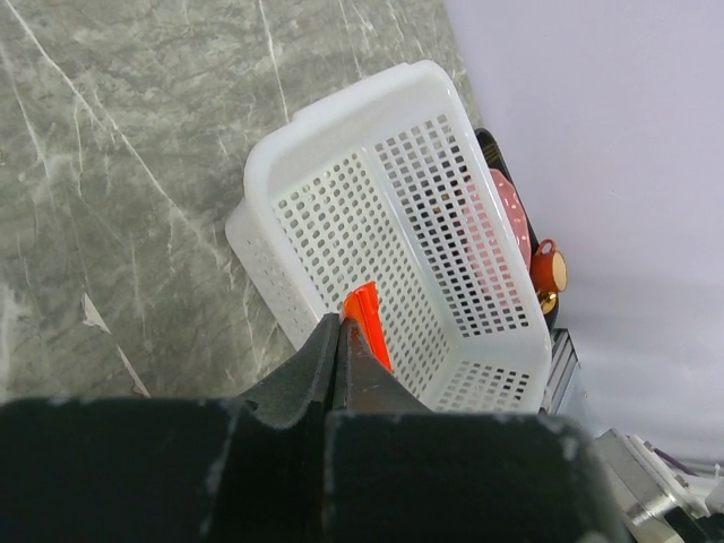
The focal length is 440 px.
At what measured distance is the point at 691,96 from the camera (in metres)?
0.56

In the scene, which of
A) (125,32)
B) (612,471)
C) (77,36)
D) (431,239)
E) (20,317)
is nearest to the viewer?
(612,471)

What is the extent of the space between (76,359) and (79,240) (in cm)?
7.1

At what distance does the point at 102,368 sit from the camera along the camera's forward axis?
26.6cm

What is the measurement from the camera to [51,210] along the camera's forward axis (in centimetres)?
25.6

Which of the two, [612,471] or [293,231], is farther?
[293,231]

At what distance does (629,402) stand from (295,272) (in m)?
0.83

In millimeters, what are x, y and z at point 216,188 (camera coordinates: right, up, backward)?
(-109, 65, -336)

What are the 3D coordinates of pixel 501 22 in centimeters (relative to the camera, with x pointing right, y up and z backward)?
(20.5, 36.6, -63.7)

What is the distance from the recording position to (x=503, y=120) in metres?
0.70

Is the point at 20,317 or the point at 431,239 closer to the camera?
the point at 20,317

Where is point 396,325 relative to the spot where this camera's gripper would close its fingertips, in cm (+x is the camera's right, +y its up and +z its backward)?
(4.3, -3.5, -30.9)

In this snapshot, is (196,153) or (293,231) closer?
(196,153)

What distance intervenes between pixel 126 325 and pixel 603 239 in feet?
2.28

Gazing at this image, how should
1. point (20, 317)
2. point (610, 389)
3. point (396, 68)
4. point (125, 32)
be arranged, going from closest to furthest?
point (20, 317) → point (125, 32) → point (396, 68) → point (610, 389)

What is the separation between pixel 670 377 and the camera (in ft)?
2.49

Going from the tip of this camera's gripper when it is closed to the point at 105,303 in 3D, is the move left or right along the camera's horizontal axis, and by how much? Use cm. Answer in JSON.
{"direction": "left", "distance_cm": 15.1}

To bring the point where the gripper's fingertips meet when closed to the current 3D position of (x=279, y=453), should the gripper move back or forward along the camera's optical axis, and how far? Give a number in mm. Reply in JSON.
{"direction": "back", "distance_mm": 104}

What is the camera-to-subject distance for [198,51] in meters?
0.34

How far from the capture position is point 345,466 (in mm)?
31

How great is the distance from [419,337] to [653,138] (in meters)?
0.44

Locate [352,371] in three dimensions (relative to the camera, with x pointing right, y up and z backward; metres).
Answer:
(-0.002, -0.021, -0.094)

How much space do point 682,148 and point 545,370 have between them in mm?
378

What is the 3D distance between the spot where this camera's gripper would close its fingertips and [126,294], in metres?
0.20

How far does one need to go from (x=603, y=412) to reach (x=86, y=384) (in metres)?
0.91

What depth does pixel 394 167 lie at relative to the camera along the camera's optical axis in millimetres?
450

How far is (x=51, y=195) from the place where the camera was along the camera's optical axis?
25.7cm
